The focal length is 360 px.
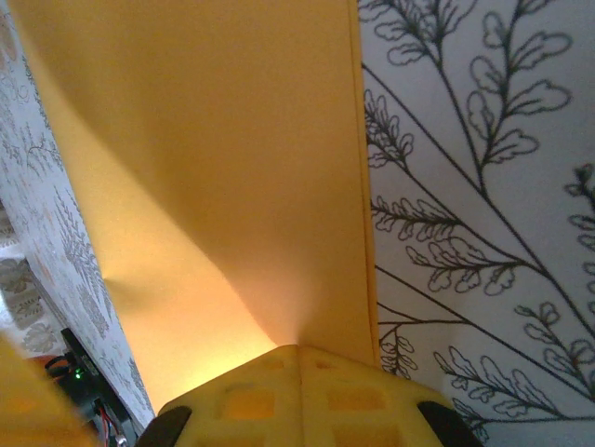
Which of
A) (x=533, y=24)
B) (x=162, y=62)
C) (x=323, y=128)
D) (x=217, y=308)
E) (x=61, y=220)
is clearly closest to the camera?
(x=533, y=24)

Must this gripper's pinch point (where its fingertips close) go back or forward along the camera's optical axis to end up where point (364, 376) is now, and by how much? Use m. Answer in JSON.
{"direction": "back", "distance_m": 0.021}

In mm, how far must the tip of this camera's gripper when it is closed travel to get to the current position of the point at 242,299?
23

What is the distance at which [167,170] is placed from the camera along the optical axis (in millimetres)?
101

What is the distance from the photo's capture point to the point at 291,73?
2.40 inches

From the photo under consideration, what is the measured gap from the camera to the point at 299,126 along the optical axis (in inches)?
2.52

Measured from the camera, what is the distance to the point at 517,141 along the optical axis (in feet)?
0.14

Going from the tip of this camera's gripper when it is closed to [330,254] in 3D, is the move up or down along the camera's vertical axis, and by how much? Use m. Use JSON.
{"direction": "up", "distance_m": 0.029}

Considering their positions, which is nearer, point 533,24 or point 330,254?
point 533,24

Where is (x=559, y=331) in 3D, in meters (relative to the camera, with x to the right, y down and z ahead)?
(0.034, 0.014, 0.047)

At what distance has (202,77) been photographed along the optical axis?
0.08 m

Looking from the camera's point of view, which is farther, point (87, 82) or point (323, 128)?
point (87, 82)

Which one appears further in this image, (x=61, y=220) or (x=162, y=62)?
(x=61, y=220)

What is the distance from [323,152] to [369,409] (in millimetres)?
49

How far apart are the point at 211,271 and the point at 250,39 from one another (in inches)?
2.52

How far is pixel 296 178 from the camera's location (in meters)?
0.07

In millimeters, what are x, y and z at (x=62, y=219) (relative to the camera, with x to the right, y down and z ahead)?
(-167, -3, 253)

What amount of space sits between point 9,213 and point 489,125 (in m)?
0.64

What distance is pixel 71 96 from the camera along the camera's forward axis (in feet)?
0.43

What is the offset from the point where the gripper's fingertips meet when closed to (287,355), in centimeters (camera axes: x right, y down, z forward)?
(-0.4, -0.6, -1.1)

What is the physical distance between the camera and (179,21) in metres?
0.07

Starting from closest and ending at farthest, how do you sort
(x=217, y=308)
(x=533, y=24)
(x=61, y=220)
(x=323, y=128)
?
1. (x=533, y=24)
2. (x=323, y=128)
3. (x=217, y=308)
4. (x=61, y=220)

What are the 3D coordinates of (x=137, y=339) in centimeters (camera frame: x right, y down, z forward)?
(-8.0, 5.7, 17.7)

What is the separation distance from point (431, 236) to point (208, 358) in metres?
0.10

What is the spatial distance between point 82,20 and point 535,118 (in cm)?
12.0

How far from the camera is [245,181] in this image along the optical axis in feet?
0.26

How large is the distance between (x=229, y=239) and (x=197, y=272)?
0.03 m
